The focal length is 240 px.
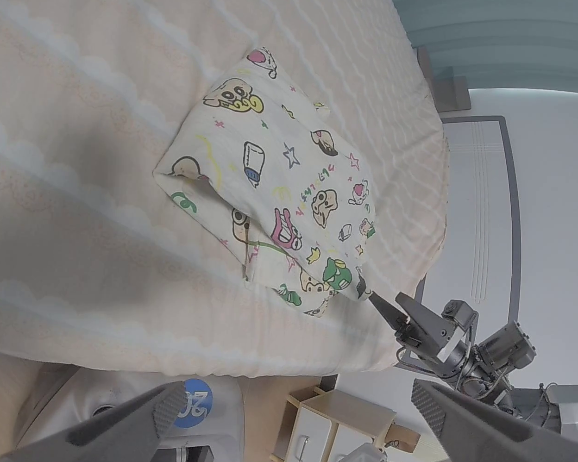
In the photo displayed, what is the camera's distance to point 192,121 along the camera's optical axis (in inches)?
6.43

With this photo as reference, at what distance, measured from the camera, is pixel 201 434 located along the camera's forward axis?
379mm

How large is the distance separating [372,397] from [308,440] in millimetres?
396

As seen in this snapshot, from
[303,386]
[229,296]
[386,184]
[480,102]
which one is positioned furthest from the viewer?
[480,102]

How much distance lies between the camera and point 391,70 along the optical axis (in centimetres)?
65.5

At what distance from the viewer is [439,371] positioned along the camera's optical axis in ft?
0.78

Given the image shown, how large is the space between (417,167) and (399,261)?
35.7 centimetres

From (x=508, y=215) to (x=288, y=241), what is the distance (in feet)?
4.05

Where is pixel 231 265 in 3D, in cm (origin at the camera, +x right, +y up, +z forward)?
(-5.5, -3.2, 22.4)

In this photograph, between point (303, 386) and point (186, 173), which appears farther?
point (303, 386)

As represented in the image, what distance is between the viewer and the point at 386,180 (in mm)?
574

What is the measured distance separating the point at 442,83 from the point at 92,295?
2.00 metres

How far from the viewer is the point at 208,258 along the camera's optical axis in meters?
0.20

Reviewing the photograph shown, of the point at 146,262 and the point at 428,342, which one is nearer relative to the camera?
the point at 146,262

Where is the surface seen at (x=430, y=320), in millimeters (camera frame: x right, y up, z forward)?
(147, -89, 214)

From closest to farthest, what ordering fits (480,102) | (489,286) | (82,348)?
(82,348)
(489,286)
(480,102)

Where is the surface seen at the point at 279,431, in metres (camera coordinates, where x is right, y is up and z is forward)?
(-0.056, -0.945, 0.898)

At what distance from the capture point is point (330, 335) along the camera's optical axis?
0.38m

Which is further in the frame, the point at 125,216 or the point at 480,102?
the point at 480,102

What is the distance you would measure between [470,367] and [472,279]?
0.86 meters

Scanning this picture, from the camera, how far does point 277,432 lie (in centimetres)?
88.5

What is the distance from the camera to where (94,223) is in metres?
0.14
